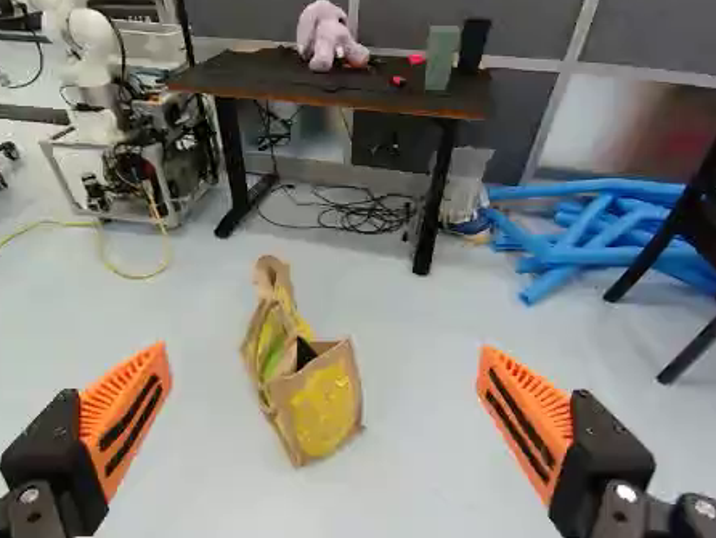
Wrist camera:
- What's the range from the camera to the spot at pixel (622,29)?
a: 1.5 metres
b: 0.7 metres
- a
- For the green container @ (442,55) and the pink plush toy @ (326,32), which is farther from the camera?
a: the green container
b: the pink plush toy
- b
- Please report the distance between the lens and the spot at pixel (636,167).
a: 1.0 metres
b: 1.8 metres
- b
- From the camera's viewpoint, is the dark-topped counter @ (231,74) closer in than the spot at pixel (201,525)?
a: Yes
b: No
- b
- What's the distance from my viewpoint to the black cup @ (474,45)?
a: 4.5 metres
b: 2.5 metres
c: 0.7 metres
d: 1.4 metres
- d
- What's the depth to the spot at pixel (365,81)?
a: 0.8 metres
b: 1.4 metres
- b
